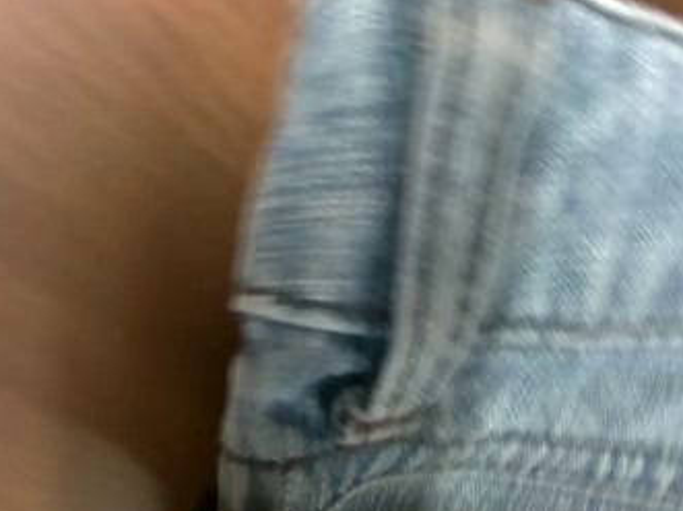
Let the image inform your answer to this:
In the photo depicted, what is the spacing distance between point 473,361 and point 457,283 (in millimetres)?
14

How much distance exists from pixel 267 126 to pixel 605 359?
6.9 cm

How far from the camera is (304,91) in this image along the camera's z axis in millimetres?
88

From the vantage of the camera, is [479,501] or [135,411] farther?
[479,501]

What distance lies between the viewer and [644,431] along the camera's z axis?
0.402 ft

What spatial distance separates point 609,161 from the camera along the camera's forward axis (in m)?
0.11

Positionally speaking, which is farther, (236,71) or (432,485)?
(432,485)

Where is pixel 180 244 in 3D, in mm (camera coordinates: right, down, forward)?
(-21, -1, 87)

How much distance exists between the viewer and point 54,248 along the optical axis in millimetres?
82

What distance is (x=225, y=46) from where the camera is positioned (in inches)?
3.26

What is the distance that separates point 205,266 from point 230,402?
0.069 ft

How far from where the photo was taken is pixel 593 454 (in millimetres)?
120

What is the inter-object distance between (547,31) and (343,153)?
3.3cm

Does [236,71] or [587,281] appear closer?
[236,71]

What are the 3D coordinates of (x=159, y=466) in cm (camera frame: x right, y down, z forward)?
(-2.7, 3.1, 9.5)

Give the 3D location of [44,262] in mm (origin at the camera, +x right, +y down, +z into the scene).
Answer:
(-38, 1, 82)

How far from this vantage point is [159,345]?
90 millimetres

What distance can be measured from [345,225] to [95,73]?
38 mm

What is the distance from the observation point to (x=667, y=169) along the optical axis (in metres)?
0.11

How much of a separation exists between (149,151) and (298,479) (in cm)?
5.1

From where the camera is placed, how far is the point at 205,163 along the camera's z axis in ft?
0.28
